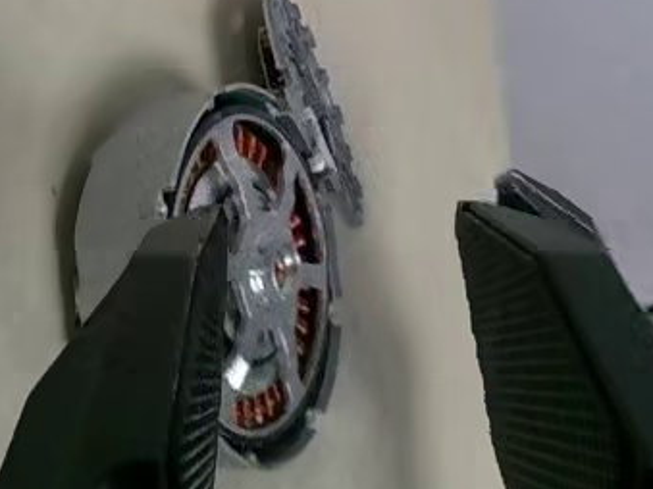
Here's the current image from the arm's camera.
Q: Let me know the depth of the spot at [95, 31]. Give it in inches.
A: 7.0 in
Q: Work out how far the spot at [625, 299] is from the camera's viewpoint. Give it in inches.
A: 3.0 in
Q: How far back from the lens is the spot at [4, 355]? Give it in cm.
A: 14.2 cm
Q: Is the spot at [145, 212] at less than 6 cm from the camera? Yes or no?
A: no
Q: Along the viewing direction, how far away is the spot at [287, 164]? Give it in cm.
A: 20.6 cm
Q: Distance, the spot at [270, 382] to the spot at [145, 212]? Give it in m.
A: 0.067 m
